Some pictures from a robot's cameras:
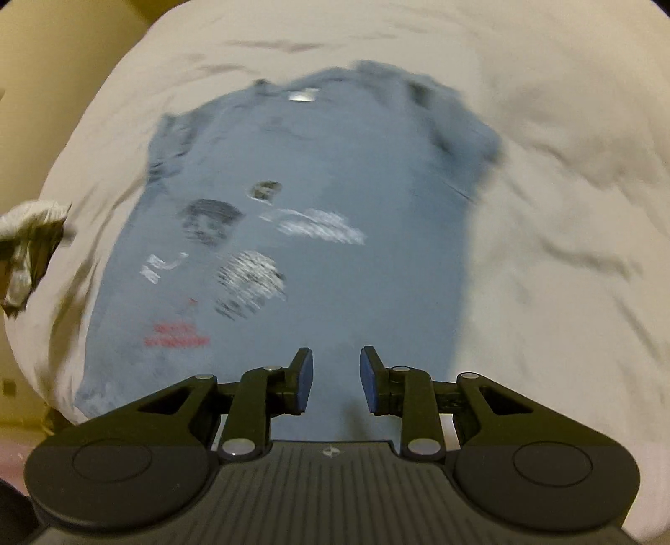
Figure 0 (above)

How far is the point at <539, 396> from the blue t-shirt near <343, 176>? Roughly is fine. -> 28cm.
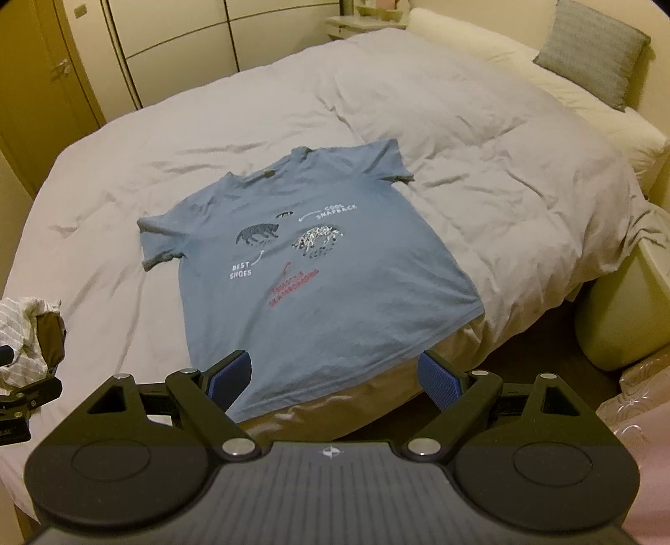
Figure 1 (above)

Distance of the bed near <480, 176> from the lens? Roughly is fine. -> 67cm.
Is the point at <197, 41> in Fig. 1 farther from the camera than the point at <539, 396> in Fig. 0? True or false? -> True.
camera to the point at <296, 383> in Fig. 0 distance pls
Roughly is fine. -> 9cm.
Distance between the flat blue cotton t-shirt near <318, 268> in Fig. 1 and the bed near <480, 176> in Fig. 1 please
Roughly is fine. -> 48cm.
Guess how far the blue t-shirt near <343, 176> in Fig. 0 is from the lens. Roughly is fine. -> 31cm.
